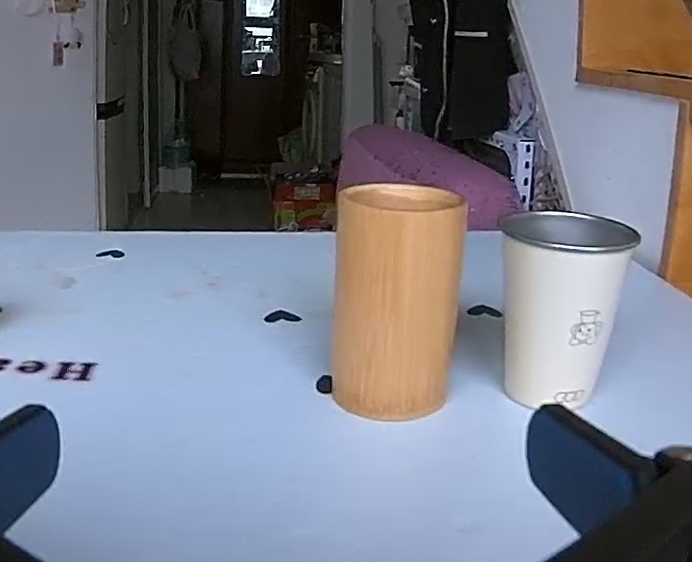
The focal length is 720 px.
Which is nearer to the camera, would you say: the surface at 244,83 or the surface at 108,426?
=> That's the surface at 108,426.
Is the surface at 444,109 further back in the scene than the surface at 127,204? Return a boolean.
=> false
camera to the surface at 63,154 distance pls
(in m)
=> About 2.68 m.
checking depth order, the surface at 167,243 or the surface at 317,465 nearer the camera?
=> The surface at 317,465, by the look of it.
Between the surface at 127,204 and the surface at 63,154, how far is it? (in m)
=> Looks like 0.64 m.
How far apart, point to point, are the surface at 444,109 and the surface at 317,465? (in m)
=> Roughly 0.98 m.
how far is the surface at 244,83 from the surface at 108,426 in real life
(in m)
=> Approximately 4.23 m.
